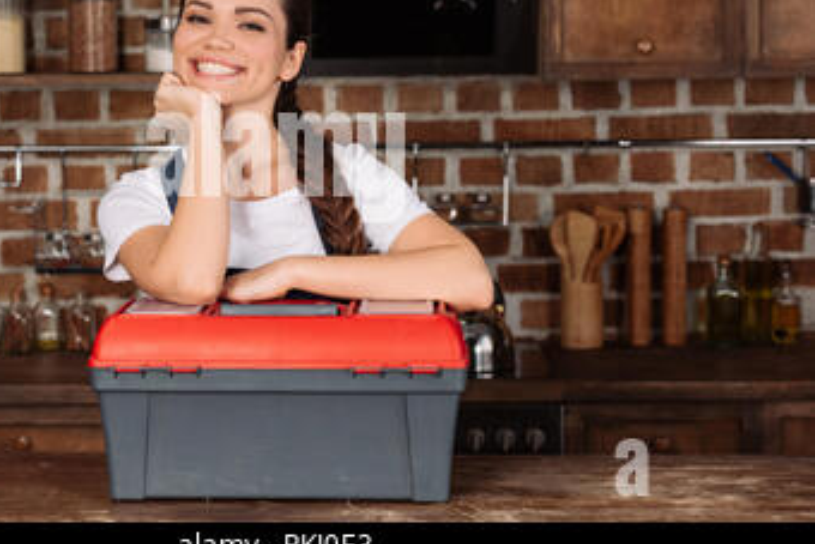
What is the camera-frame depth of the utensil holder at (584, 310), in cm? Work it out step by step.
Edge pixels: (582, 281), (581, 350)
Physical size across the line of sight ≈ 16.8 cm
Apparent size = √((582 - 581)² + (350 - 281)²) = 69 px
Focal length ≈ 1200 px
Depth = focal length × physical size / apparent size = 1200 × 16.8 / 69 = 292.2 cm
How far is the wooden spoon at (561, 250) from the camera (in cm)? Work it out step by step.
Edge pixels: (556, 215), (564, 278)
Physical size across the line of sight ≈ 15.8 cm
Apparent size = √((564 - 556)² + (278 - 215)²) = 64 px
Depth = focal length × physical size / apparent size = 1200 × 15.8 / 64 = 296.2 cm
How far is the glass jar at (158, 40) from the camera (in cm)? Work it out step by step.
Edge pixels: (160, 16), (156, 73)
Physical size across the line of sight ≈ 13.6 cm
Apparent size = √((160 - 156)² + (73 - 16)²) = 57 px
Depth = focal length × physical size / apparent size = 1200 × 13.6 / 57 = 286.3 cm
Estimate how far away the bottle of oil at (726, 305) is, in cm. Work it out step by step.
Edge pixels: (723, 255), (723, 343)
Physical size across the line of sight ≈ 21.4 cm
Apparent size = 343 - 255 = 88 px
Depth = focal length × physical size / apparent size = 1200 × 21.4 / 88 = 291.8 cm
